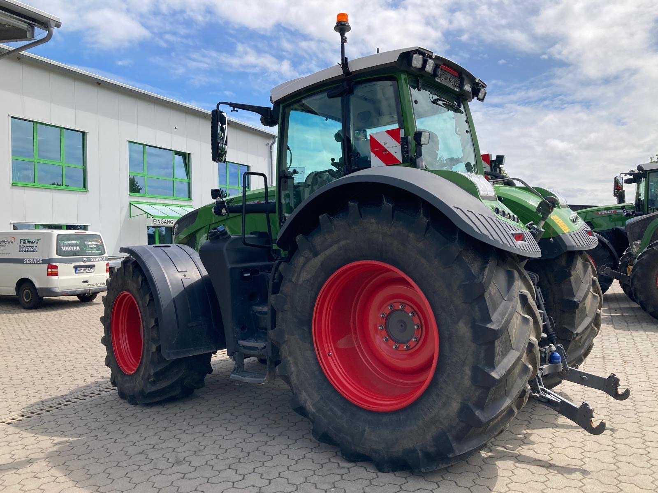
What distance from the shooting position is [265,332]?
3.97 meters

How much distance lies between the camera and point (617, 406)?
159 inches

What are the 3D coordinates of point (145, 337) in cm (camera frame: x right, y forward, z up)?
(-151, 415, -75)

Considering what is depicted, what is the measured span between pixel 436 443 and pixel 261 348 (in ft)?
5.04

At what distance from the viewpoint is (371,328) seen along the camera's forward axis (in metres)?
3.36

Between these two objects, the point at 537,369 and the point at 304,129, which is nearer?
the point at 537,369

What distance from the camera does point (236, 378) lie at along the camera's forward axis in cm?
370

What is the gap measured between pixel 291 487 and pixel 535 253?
6.09ft

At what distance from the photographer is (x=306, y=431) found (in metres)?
3.60

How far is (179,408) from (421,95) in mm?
3191

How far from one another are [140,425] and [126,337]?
1054 millimetres

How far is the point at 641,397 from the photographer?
425cm

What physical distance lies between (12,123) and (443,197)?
16.3m

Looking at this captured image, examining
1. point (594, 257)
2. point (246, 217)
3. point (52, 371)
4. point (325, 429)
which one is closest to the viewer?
point (325, 429)

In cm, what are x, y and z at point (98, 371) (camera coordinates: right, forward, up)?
(-262, 573, -142)

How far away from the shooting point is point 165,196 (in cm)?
2012

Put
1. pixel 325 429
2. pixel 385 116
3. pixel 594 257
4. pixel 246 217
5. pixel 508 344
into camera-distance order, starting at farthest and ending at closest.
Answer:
pixel 594 257, pixel 246 217, pixel 385 116, pixel 325 429, pixel 508 344

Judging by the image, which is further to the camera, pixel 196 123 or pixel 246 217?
pixel 196 123

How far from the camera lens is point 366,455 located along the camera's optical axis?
9.46 ft

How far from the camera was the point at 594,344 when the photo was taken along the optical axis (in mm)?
6578

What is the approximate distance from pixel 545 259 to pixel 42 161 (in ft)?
53.2

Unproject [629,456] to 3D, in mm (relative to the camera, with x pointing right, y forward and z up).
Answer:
(1826, 3068, -1280)

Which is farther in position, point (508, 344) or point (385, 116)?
point (385, 116)
